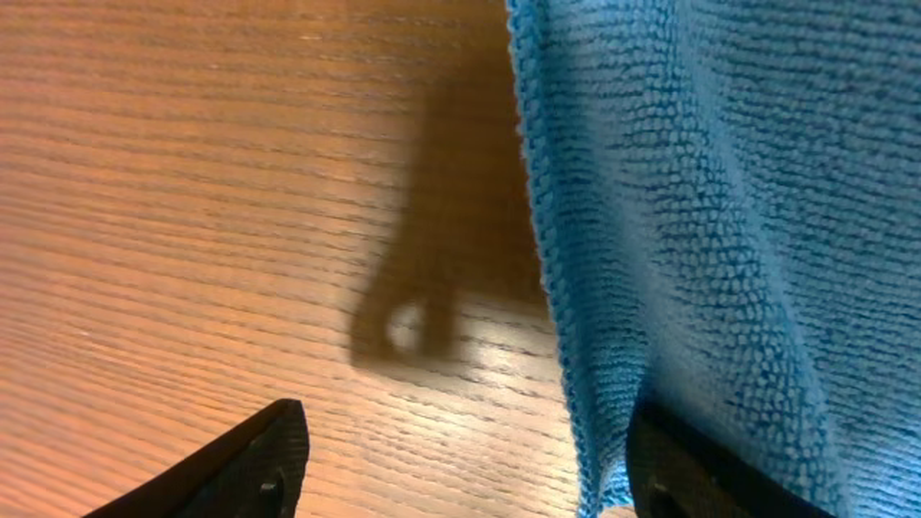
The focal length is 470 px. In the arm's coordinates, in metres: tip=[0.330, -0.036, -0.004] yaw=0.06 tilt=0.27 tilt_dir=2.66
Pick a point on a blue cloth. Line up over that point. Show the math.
Blue cloth: pixel (721, 114)
Going straight down, the gripper lands at: (471, 394)
Gap right in the picture ≈ 0.040 m
Gap up in the picture ≈ 0.061 m
Picture right, in the arm's axes = (cos(yaw), sin(yaw)) = (cos(0.06), sin(0.06)) = (0.998, 0.060)
Picture up, in the arm's axes = (-sin(yaw), cos(yaw)) = (-0.060, 0.998)
Move = gap right * picture right + gap up * picture up = 0.040 * (0.998, 0.060) + 0.061 * (-0.060, 0.998) = (0.036, 0.063) m
Goal = tip + move = (0.330, -0.036) + (0.036, 0.063) = (0.366, 0.027) m
Length of the move = sqrt(0.036^2 + 0.063^2) = 0.073 m
Lined up to begin with (within 0.02 m)? 0.073 >= 0.02, so no
